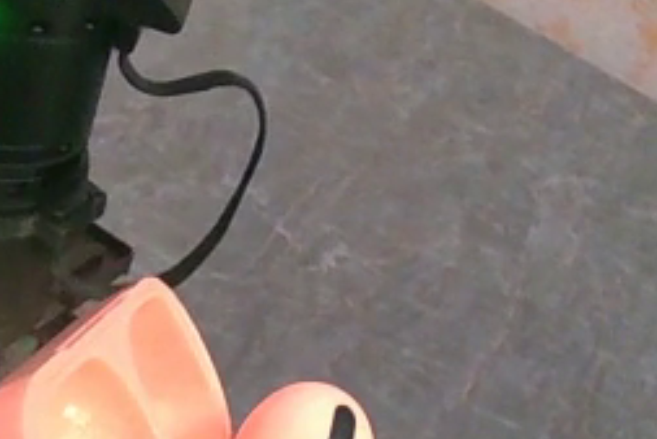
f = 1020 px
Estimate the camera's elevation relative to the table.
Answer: 11.8 inches
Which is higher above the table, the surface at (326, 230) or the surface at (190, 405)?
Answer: the surface at (190, 405)
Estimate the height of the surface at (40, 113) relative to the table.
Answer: 6.7 inches
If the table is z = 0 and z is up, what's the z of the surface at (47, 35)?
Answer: 7.5 inches
